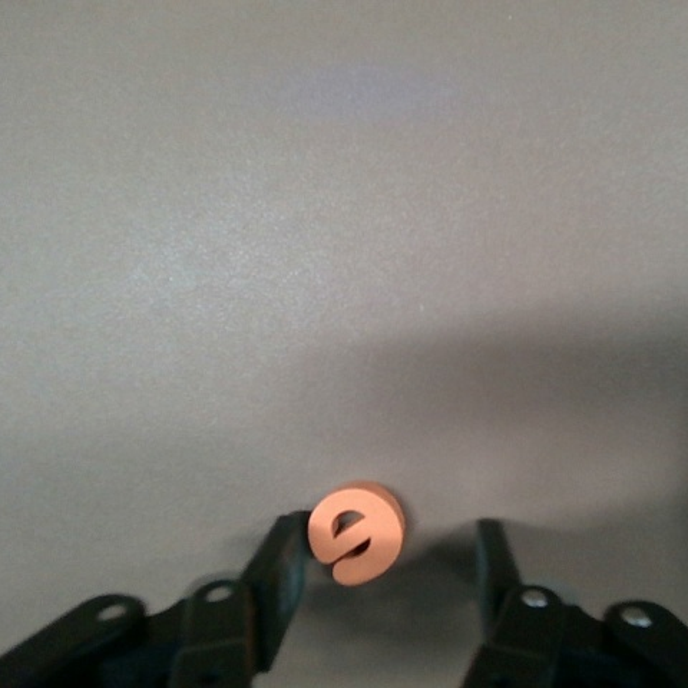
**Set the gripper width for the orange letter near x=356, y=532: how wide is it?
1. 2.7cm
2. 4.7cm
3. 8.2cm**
1. 2.7cm

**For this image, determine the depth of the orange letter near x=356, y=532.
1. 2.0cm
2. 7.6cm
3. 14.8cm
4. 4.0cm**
3. 14.8cm

